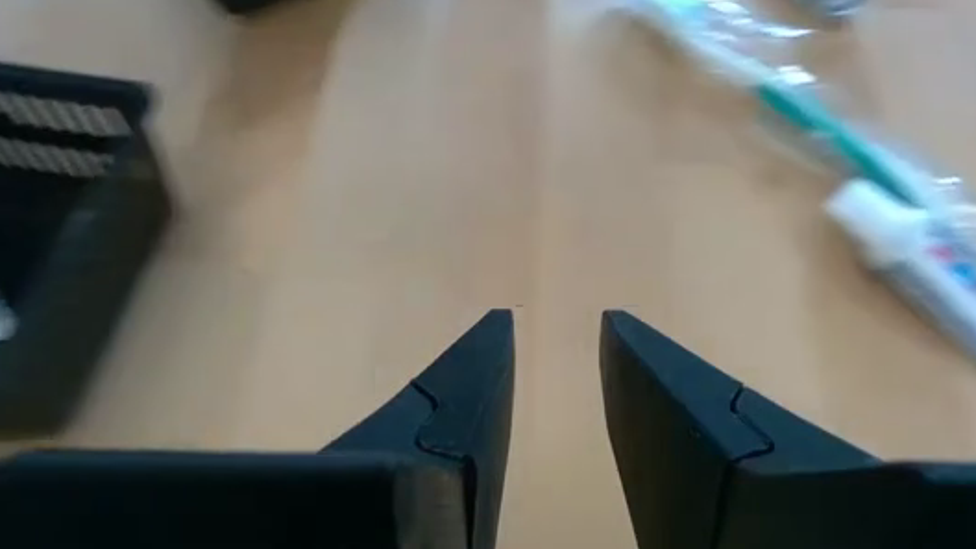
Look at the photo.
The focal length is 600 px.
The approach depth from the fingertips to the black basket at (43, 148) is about 11 cm.
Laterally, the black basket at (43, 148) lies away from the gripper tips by 17 cm to the left.
